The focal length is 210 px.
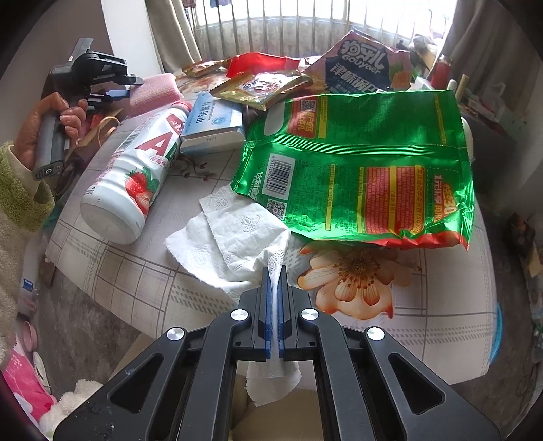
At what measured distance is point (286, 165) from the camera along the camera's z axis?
7.16 inches

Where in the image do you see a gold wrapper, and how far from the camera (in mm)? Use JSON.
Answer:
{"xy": [265, 86], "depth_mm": 214}

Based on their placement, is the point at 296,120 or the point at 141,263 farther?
the point at 296,120

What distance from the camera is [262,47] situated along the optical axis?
1.500m

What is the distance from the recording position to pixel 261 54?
0.259 meters

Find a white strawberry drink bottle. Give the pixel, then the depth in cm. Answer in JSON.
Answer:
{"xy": [136, 169], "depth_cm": 14.3}

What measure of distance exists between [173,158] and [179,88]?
12.86 inches

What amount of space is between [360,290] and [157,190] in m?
0.194

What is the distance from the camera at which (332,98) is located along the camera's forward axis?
0.623 ft

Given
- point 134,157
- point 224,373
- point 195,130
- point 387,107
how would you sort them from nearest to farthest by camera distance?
point 224,373 < point 134,157 < point 387,107 < point 195,130

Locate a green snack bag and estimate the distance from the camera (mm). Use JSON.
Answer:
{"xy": [356, 163], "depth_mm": 177}

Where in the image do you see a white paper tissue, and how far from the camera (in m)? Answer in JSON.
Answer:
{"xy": [231, 244], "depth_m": 0.155}

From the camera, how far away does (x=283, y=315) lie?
3.32 inches

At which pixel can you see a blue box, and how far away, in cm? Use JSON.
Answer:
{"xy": [214, 125], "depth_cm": 19.8}

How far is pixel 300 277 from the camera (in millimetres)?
146

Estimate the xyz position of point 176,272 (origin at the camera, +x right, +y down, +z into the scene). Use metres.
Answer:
(-0.081, 0.039, 0.150)

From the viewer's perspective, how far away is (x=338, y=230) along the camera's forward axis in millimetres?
161

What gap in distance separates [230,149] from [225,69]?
1.236ft

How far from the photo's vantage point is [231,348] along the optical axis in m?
0.062

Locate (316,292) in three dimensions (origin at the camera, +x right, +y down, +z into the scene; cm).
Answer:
(2.7, 4.9, 13.9)

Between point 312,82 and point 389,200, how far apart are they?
18.7cm

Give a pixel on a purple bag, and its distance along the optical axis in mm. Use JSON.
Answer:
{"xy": [360, 64], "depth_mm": 197}

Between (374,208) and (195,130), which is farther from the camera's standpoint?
(195,130)
